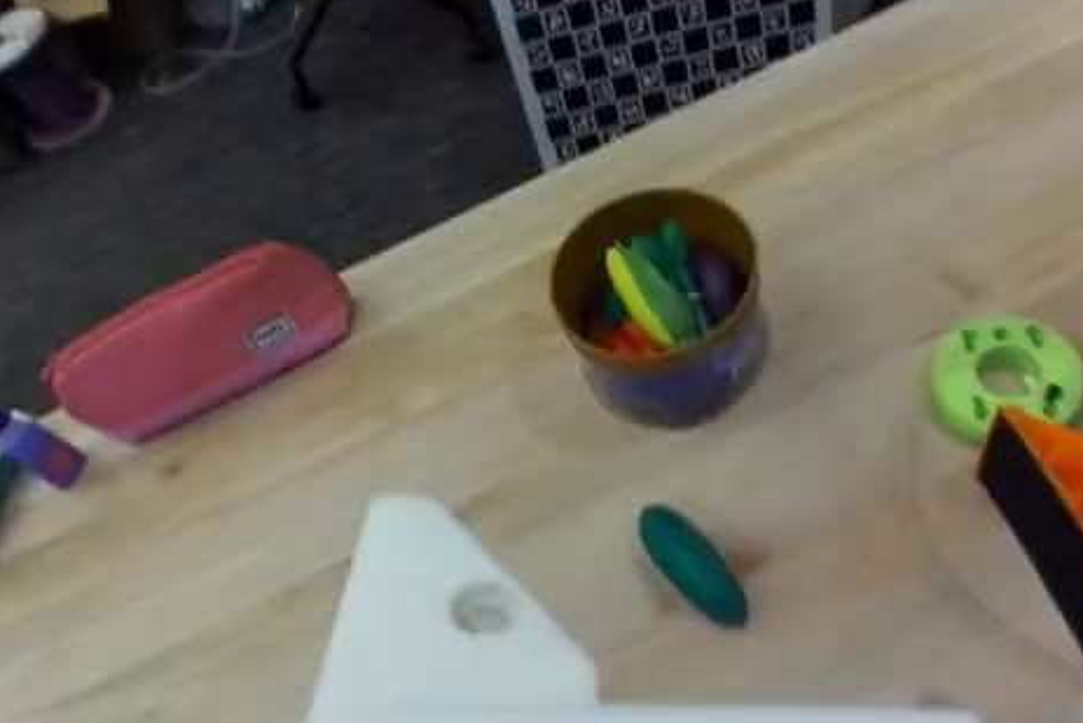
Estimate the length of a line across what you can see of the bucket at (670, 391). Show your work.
Actual size ≈ 16.2 cm
Edge pixels: (642, 191), (674, 423)
Size in pixels = √((674 - 642)² + (423 - 191)²) = 234 px
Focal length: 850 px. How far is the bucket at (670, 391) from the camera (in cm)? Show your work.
Depth = focal length × actual size / size in pixels = 850 × 16.2 / 234 = 58.8 cm
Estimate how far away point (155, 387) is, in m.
0.685
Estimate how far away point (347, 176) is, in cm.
234.3
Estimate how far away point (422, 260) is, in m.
0.753
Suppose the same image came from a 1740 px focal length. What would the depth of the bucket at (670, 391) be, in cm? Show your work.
Depth = focal length × actual size / size in pixels = 1740 × 16.2 / 234 = 120.5 cm
